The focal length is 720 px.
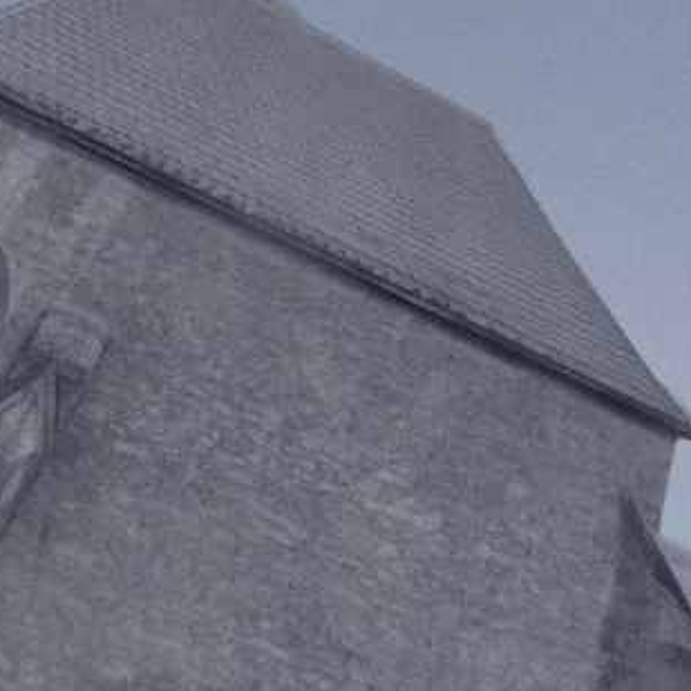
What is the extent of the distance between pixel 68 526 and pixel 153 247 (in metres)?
2.80

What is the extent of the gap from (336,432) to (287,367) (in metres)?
0.88

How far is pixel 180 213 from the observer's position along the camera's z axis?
305 inches

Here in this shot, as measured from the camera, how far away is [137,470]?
7494 millimetres

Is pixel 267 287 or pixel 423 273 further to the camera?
pixel 423 273

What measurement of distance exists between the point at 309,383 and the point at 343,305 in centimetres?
95

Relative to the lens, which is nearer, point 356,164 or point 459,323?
point 459,323

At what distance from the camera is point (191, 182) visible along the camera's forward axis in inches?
299

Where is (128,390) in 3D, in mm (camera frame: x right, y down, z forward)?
(-2197, 390, 7499)

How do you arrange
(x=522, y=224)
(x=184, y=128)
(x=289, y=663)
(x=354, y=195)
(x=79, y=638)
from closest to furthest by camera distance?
(x=79, y=638) → (x=289, y=663) → (x=184, y=128) → (x=354, y=195) → (x=522, y=224)

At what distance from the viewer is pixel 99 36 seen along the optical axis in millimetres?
8718

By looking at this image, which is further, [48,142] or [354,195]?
[354,195]

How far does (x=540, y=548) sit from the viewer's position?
28.7 feet

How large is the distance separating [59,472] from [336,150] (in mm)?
5300

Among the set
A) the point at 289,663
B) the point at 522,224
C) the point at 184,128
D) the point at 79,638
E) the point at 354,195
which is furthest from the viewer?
the point at 522,224

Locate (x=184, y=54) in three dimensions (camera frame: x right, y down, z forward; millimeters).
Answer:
(-2261, -4077, 9422)

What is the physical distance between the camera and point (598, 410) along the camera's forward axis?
9.14 m

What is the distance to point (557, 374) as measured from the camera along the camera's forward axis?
29.0ft

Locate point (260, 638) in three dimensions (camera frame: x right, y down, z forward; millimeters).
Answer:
(-831, 2757, 7771)

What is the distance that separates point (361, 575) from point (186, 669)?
1.88 metres

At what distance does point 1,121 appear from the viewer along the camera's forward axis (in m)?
7.23

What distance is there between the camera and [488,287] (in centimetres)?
930

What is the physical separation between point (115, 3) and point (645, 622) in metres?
10.2
